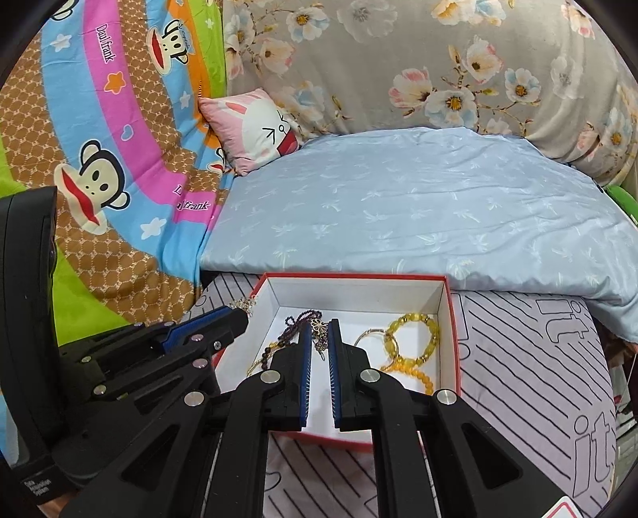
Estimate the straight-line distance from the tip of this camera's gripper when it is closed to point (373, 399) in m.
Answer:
0.06

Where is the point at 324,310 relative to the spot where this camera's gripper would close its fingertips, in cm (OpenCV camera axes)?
(0.5, 2.1, 20.2)

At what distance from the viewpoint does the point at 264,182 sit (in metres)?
0.68

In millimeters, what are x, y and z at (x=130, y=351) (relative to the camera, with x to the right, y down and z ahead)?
(-109, 48, 105)

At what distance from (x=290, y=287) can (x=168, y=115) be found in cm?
64.1

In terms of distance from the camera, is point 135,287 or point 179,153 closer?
point 135,287

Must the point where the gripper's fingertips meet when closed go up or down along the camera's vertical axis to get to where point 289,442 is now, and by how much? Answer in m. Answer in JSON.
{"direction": "down", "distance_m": 0.138}

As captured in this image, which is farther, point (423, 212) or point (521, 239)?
point (423, 212)

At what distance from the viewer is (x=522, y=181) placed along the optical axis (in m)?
0.47

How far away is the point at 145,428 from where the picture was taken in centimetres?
4.5

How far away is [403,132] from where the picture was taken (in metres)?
0.83

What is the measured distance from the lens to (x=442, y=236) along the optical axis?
1.138 ft

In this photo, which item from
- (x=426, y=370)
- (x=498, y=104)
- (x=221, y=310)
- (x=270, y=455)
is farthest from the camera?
(x=498, y=104)

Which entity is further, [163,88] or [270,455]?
[163,88]

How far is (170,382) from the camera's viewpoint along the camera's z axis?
0.241ft

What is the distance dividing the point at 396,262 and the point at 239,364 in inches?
9.42

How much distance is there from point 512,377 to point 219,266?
473mm

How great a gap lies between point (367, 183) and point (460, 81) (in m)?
0.65

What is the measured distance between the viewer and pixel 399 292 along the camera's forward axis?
0.925 feet

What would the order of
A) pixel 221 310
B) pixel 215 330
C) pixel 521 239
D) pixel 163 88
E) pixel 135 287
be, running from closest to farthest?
pixel 215 330 < pixel 221 310 < pixel 521 239 < pixel 135 287 < pixel 163 88

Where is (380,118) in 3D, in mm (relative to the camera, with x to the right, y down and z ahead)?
(247, -610, 856)

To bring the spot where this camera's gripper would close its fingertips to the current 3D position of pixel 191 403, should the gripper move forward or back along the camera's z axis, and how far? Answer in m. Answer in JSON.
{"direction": "back", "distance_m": 0.070}

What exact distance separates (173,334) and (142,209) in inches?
19.06

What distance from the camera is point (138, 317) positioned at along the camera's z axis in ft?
1.20

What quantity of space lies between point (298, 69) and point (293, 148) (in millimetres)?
353

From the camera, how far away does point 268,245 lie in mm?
415

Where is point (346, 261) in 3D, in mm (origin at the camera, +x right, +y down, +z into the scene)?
(37, -9, 347)
